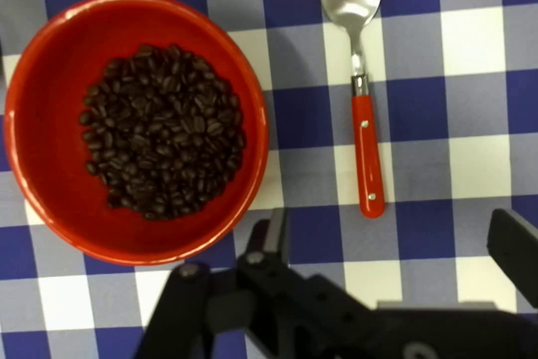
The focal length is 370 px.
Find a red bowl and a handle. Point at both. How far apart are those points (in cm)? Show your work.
Red bowl: pixel (98, 31), depth ~ 23.0 cm
Handle: pixel (366, 146), depth ~ 25.0 cm
Difference in the image plane ~ 18.5 cm
Depth difference = 25.0 - 23.0 = 2.0 cm
Straight-line distance = sqrt(difference in the image plane**2 + depth difference**2) = sqrt(18.5**2 + 2.0**2) = 18.6 cm
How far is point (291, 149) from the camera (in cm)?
26.5
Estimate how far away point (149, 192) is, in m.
0.257
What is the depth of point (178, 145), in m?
0.257
